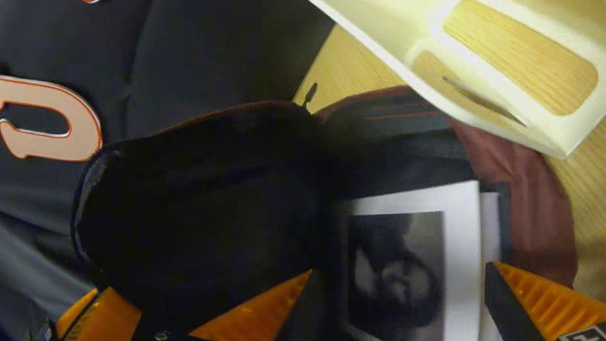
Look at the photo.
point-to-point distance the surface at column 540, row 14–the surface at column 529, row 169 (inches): 6
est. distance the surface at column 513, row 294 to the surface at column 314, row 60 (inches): 22
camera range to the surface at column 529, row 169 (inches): 6
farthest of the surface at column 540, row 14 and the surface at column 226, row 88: surface at column 226, row 88
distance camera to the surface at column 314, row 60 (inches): 22
